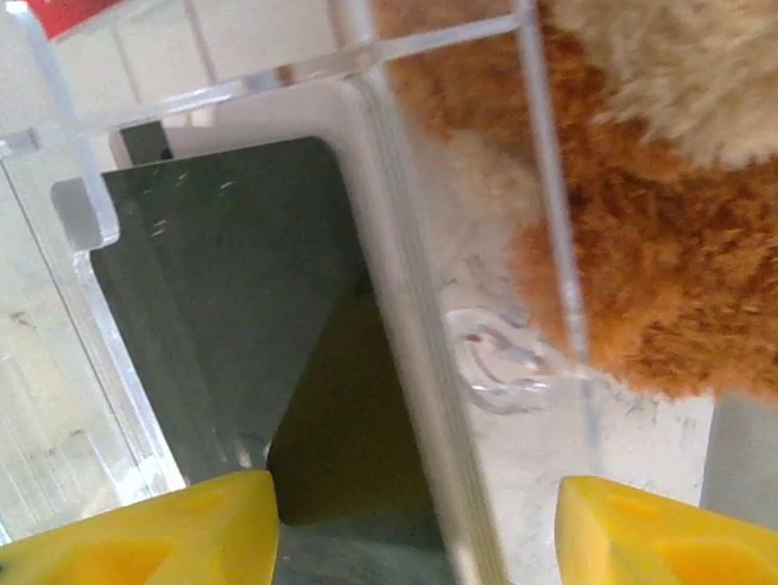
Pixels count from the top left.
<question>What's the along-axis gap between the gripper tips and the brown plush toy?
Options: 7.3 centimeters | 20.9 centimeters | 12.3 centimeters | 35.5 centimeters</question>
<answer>7.3 centimeters</answer>
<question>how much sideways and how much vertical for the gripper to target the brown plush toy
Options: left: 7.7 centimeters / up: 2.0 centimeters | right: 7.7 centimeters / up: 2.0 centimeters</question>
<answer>right: 7.7 centimeters / up: 2.0 centimeters</answer>
